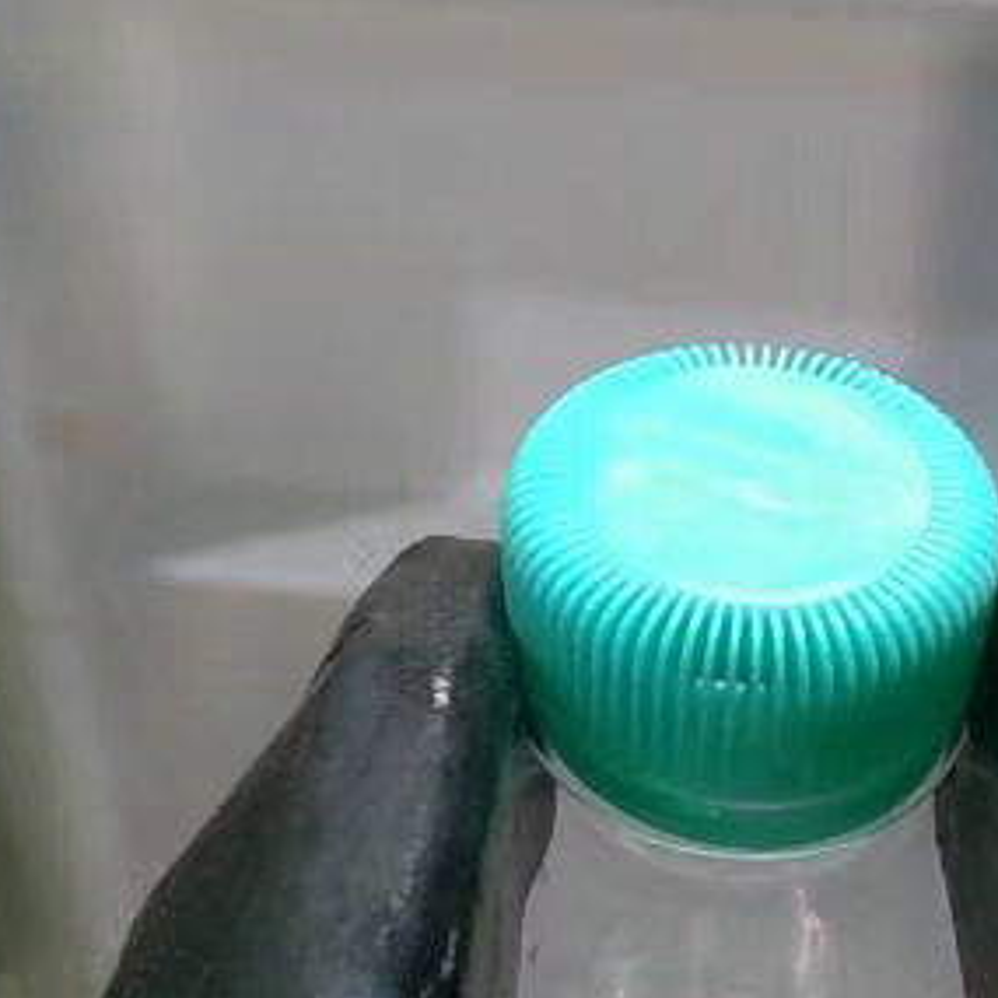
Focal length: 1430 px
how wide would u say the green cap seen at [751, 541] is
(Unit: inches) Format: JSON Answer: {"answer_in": 1.1}
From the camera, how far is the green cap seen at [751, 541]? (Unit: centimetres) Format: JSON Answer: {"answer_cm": 8.0}
